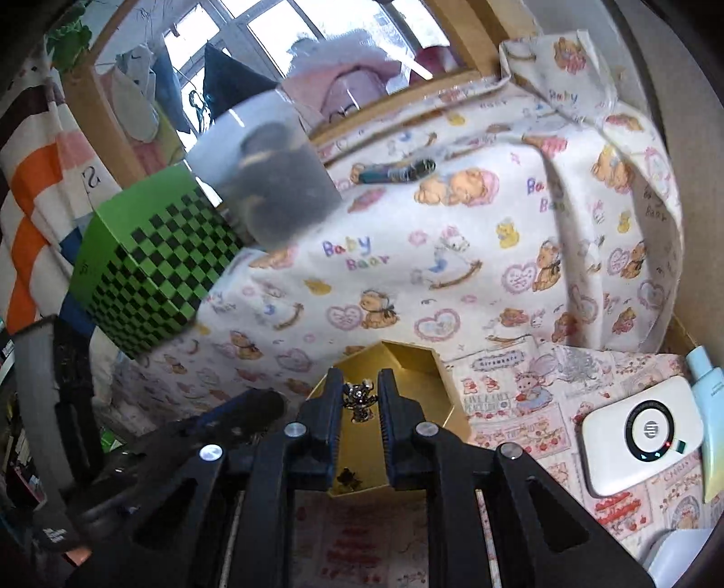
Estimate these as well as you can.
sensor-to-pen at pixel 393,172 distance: 6.5 in
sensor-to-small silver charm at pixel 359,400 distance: 4.8 in
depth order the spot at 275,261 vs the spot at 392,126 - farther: the spot at 392,126
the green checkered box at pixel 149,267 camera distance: 7.0 in
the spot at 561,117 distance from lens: 5.4 in
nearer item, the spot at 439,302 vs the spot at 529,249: the spot at 529,249
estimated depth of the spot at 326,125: 10.9 in
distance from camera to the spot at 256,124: 5.6 in
